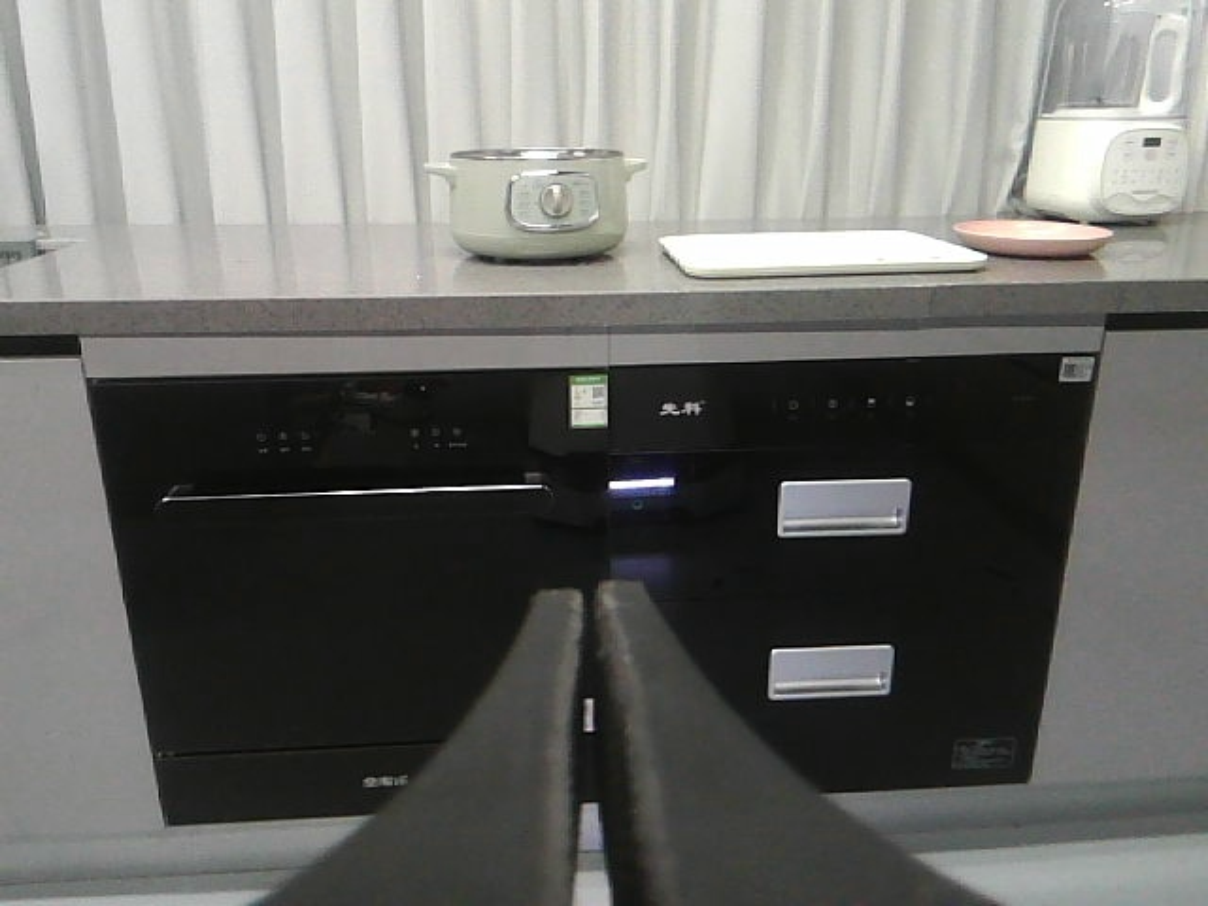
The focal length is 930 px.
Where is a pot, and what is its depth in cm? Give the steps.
Position in the image: (521, 202)
Endpoints: (452, 203), (625, 203)
Apparent size = 625 - 452 = 173 px
Physical size ≈ 23.0 cm
Depth = focal length × physical size / apparent size = 930 × 23.0 / 173 = 123.6 cm
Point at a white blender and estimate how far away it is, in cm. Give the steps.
Position in the image: (1108, 136)
Endpoints: (1041, 102), (1184, 115)
Apparent size = √((1184 - 1041)² + (115 - 102)²) = 144 px
Physical size ≈ 22.6 cm
Depth = focal length × physical size / apparent size = 930 × 22.6 / 144 = 146.0 cm
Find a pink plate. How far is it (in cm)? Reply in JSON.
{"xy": [1001, 236], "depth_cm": 128.5}
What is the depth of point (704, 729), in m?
0.083
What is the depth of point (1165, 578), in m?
1.215
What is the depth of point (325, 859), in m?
0.063
